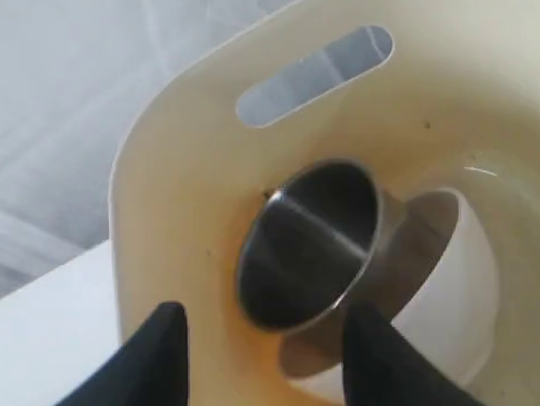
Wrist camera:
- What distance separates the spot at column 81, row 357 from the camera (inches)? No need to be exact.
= 15
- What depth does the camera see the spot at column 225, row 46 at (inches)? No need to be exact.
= 9
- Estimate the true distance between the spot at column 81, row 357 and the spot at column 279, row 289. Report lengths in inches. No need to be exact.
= 7
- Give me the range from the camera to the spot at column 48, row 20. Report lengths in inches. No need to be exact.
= 13
